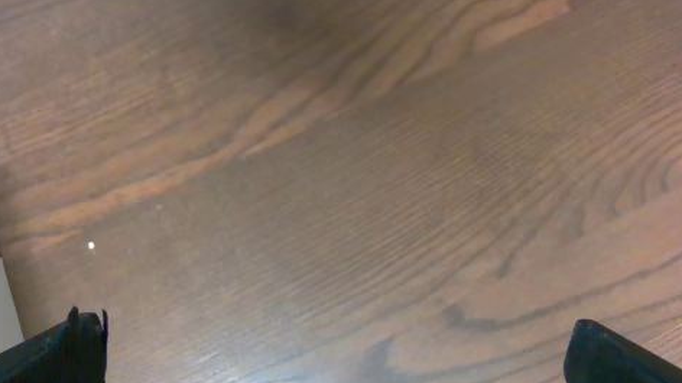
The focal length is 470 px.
**Question:** is the spot at (117, 168) behind the spot at (611, 380) depth-wise
(yes/no)
**Answer:** yes

**Question:** How far off is the spot at (320, 234) from whoever took this picture in mm?
**Answer:** approximately 382 mm

**Question:** What distance is the spot at (421, 142) from the camera at in mm?
**Answer:** approximately 398 mm

**Question:** What's the spatial distance between the spot at (36, 203) and the spot at (434, 25) in mm?
**Answer:** approximately 367 mm

**Question:** Estimate the distance from the camera to the spot at (36, 203). I need it in mm.
**Answer:** approximately 373 mm

**Question:** The spot at (421, 142) from the spot at (320, 234), distance in mm?
**Answer:** approximately 116 mm

**Question:** Guess how far the spot at (504, 143) is from the lens. I need it in mm.
**Answer:** approximately 403 mm

**Question:** How far does the spot at (434, 25) lie from the point of view of this shot in mm?
**Answer:** approximately 415 mm

